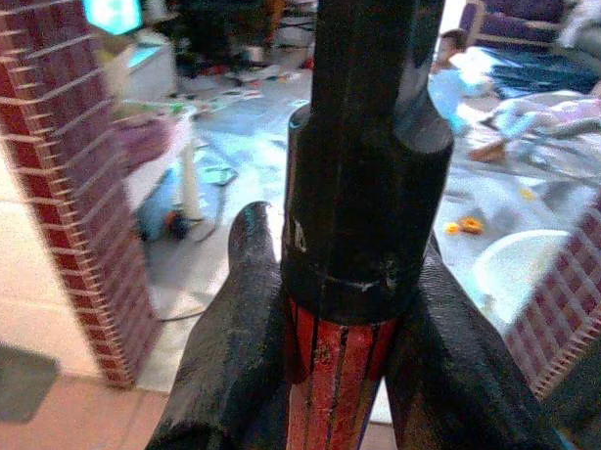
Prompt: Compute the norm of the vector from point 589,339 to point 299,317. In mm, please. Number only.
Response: 774

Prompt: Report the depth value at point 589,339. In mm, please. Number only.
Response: 653

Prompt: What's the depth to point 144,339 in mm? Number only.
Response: 888

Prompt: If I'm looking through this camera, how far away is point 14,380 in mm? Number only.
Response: 826

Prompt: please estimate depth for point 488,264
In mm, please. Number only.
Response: 1091

